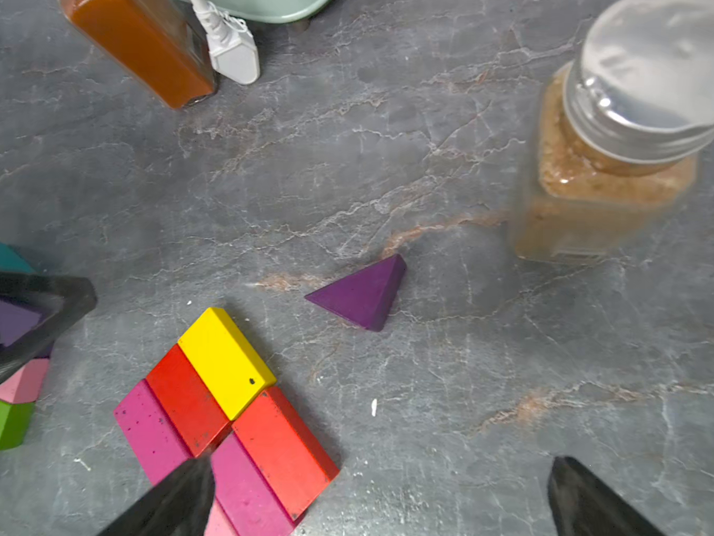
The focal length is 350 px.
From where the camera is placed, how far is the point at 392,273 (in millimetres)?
189

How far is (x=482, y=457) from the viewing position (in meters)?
0.18

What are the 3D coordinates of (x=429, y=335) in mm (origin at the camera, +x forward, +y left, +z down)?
(202, -43, 37)

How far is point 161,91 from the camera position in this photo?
269 millimetres

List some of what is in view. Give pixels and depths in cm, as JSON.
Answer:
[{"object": "purple block", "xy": [11, 318], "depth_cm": 27.4}]

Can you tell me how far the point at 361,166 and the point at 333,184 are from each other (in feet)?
0.07

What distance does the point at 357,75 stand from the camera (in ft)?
0.82

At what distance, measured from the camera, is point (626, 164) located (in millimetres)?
98

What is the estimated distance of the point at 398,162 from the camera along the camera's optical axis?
9.02 inches

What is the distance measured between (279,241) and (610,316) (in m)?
0.20

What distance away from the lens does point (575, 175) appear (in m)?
0.11

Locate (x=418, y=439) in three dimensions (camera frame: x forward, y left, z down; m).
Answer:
(0.193, -0.034, 0.089)

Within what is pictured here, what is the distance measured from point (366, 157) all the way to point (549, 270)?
131 millimetres

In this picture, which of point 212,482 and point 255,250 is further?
point 255,250

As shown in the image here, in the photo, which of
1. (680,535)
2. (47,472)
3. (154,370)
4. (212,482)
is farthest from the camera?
(47,472)

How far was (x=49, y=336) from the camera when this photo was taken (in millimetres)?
198

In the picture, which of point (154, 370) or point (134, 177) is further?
point (134, 177)

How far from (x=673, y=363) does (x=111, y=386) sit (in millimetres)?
342
